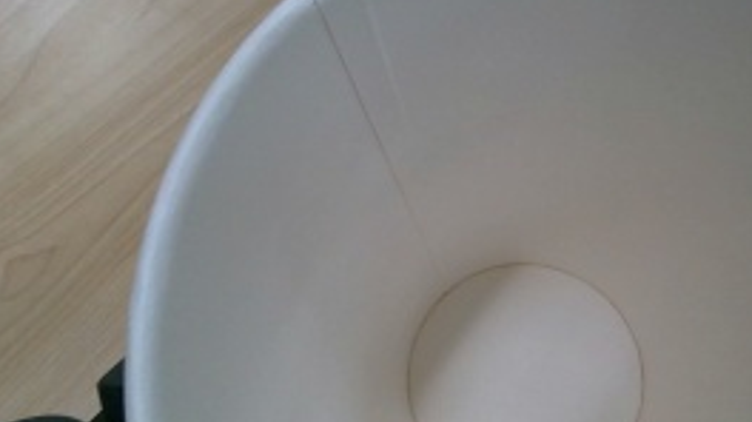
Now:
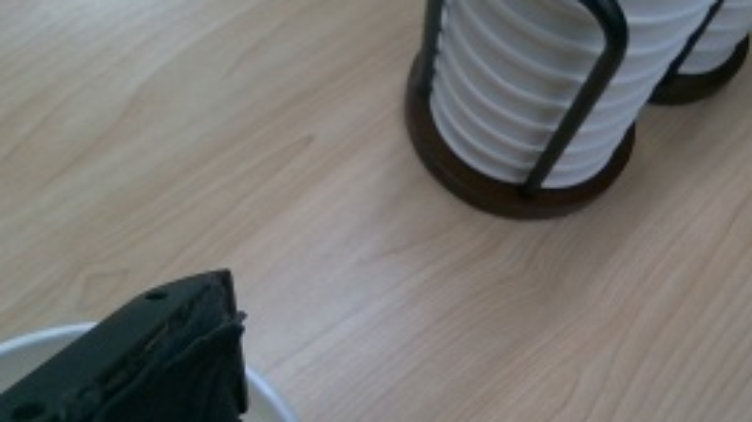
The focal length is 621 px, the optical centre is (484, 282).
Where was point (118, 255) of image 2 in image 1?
[40, 231]
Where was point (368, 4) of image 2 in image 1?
out of view
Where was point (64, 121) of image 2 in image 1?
out of view
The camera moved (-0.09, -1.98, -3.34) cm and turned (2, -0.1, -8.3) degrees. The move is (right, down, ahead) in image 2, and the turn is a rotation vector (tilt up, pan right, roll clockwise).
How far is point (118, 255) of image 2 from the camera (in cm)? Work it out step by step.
Same point in image 1: (40, 231)
Lens distortion: small
Corrected for the turn = (40, 231) rotated by (-2, 0.1, 8.3) degrees = (54, 190)
Disparity in y = 190 - 255 = -65 px
Pixels from centre = 190 - 282 = -92 px
Depth = (focal length * move down - pixels from centre * move ahead) / disparity = (621 * (-1.98) - (-92) * (-3.34)) / (-65) = (-1229.58 - 307.28) / (-65) = -1536.86 / (-65) = 23.6 cm
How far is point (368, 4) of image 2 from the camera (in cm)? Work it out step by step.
Same point in image 1: out of view, so can't triangulate
Depth by eye: about 29.8 cm
